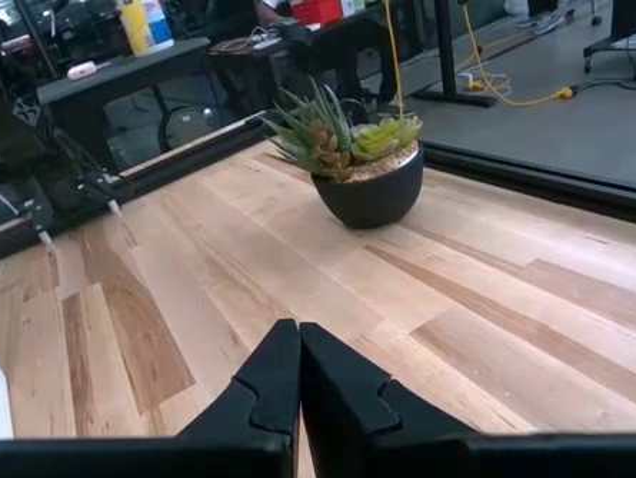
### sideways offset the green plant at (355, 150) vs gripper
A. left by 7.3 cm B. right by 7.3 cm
B

